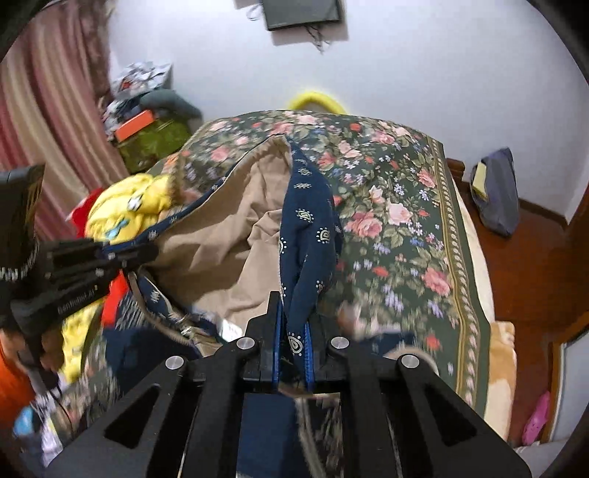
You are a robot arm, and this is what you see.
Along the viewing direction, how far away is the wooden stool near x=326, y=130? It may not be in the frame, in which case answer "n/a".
n/a

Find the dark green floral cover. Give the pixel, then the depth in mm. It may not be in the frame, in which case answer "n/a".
x=390, y=205, 408 mm

